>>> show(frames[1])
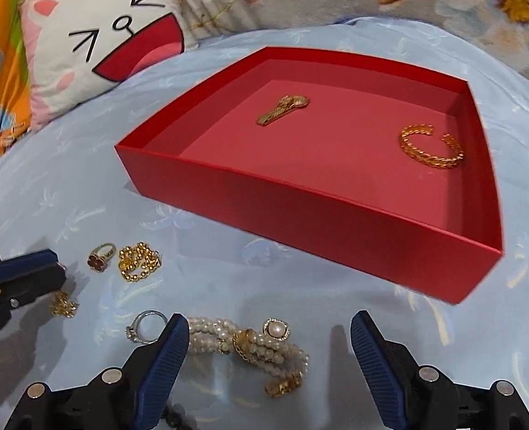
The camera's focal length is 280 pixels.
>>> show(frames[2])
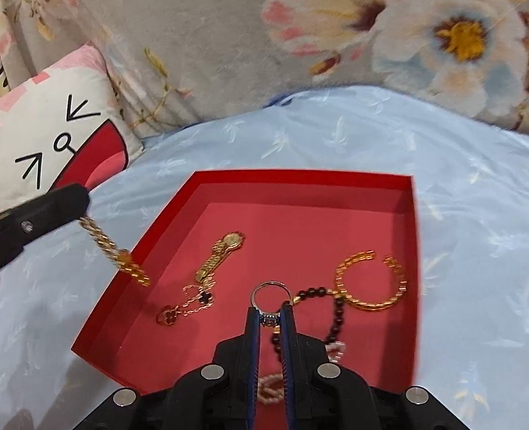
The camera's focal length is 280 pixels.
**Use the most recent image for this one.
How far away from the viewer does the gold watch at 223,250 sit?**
27.9 centimeters.

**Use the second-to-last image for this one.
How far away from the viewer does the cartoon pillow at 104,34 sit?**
38.2 centimeters.

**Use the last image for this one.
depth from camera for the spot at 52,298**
29.1 centimeters.

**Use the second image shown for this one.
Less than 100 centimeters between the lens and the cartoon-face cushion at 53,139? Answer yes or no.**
Yes.

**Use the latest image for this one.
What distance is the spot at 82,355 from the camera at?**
17.6 centimeters.

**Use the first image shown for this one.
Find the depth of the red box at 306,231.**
14.7 centimeters.

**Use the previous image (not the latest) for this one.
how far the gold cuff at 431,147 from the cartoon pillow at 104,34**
54.4 centimeters.

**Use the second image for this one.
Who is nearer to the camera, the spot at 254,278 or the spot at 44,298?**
The spot at 254,278.

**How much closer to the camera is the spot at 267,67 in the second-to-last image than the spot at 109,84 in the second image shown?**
18.5 centimeters.

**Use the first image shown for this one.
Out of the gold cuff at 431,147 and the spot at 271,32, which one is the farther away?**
The spot at 271,32.

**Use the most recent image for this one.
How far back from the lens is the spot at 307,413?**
6.2 centimeters.

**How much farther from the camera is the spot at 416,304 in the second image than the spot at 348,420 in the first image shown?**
5.5 centimeters.

